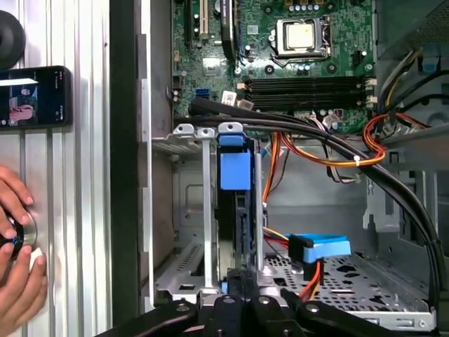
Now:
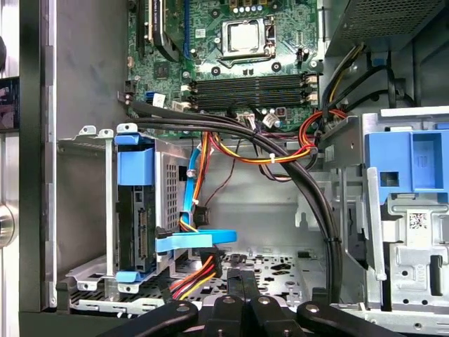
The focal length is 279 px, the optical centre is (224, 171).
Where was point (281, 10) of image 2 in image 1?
[336, 11]
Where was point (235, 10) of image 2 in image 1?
[291, 8]
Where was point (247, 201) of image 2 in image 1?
[301, 203]
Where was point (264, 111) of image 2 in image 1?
[322, 112]
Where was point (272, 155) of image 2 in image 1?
[356, 158]
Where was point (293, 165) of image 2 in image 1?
[377, 168]
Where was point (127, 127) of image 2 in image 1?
[230, 126]
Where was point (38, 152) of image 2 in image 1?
[133, 152]
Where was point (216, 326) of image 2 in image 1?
on the gripper
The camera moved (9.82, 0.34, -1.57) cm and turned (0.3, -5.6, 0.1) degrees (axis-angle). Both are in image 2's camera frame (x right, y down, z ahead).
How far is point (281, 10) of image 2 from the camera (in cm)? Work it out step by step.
In image 1: (336, 11)
Lens distortion: small
Without the rotation = (336, 11) rotated by (-0.3, 5.6, -0.1) degrees = (368, 5)
Parallax in x = 368 - 281 = 87 px
Pixels from centre = 368 - 224 = 144 px
Depth = (focal length * move right - pixels from centre * move ahead) / parallax = (279 * 9.82 - 144 * (-1.57)) / 87 = (2739.78 - (-226.08)) / 87 = 2965.86 / 87 = 34.1 cm
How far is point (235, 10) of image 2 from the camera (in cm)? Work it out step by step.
In image 1: (291, 8)
Lens distortion: small
Without the rotation = (291, 8) rotated by (-0.3, 5.6, -0.1) degrees = (320, 5)
Parallax in x = 320 - 235 = 85 px
Pixels from centre = 320 - 224 = 96 px
Depth = (focal length * move right - pixels from centre * move ahead) / parallax = (279 * 9.82 - 96 * (-1.57)) / 85 = (2739.78 - (-150.72)) / 85 = 2890.5 / 85 = 34.0 cm
